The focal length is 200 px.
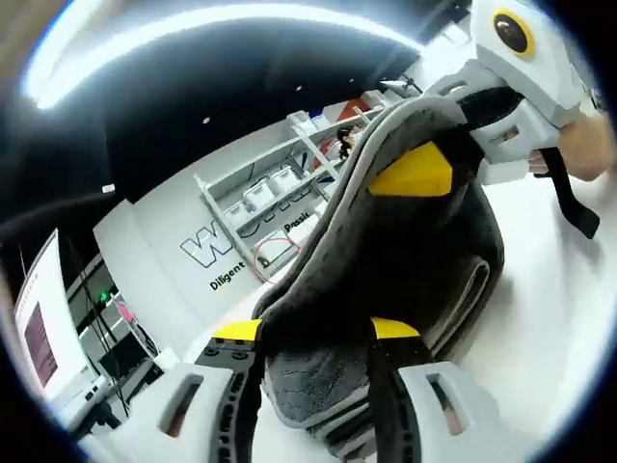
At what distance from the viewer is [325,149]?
10.989ft

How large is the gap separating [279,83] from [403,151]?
10.125 feet

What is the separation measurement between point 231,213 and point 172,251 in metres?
0.990

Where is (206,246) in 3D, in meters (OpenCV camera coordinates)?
(-1.352, 0.199, 2.364)

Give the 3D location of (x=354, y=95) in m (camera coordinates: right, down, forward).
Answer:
(0.945, -3.047, 3.767)

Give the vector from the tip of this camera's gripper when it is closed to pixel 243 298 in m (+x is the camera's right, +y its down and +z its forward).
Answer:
(-0.887, 0.823, 2.305)

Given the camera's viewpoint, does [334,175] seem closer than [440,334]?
No

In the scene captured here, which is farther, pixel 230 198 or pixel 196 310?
pixel 230 198

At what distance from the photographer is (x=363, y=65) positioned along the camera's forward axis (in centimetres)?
290.8

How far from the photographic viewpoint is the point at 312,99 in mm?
3161

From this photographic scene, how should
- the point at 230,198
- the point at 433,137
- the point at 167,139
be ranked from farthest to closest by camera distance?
the point at 230,198 → the point at 167,139 → the point at 433,137

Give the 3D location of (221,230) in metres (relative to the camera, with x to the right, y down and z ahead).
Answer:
(-1.194, -0.011, 2.492)

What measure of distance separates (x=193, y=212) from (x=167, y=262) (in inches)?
29.54

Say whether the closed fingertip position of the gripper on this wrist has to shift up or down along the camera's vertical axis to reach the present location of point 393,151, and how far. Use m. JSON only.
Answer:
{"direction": "up", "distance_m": 0.087}

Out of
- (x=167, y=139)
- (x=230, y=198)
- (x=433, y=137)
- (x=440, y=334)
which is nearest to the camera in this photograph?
(x=433, y=137)

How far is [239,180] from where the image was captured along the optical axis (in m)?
2.442

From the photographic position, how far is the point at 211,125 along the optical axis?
86.91 inches

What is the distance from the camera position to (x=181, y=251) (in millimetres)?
2195

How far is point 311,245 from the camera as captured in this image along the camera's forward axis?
0.100m

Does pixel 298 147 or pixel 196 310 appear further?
pixel 298 147

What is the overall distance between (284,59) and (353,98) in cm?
251.8

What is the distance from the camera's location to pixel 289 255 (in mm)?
2340

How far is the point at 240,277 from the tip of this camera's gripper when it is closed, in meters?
2.587

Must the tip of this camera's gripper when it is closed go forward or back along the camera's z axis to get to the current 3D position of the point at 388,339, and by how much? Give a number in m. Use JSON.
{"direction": "back", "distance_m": 0.043}

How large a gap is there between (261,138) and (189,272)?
7.555 ft

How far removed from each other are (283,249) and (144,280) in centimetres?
180.0

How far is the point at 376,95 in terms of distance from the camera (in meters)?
3.794
